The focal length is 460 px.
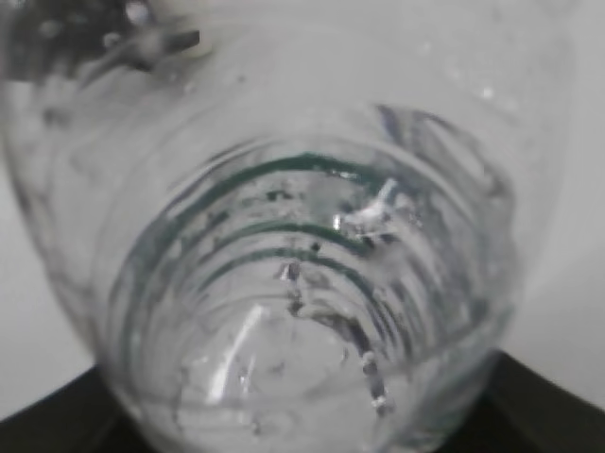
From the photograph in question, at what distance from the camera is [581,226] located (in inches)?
10.20

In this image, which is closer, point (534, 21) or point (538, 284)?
point (538, 284)

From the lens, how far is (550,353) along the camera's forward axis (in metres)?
0.220

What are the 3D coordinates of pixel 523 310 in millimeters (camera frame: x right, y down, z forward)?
(111, 51, 238)

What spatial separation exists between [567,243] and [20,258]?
1.100ft

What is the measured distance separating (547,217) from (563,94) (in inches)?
4.56

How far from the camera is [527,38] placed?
15.01 inches

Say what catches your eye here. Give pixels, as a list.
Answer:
- bottle [303, 283]

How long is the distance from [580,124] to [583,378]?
0.176m

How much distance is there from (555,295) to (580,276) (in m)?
0.018

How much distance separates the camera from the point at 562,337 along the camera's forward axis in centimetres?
22.3

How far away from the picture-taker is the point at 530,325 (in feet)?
0.760

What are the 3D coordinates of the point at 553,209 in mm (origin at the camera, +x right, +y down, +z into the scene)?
(145, -1, 272)

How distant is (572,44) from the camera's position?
36.6 cm

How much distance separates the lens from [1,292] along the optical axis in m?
0.295

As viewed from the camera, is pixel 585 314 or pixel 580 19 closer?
pixel 585 314

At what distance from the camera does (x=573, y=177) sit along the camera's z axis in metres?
0.282
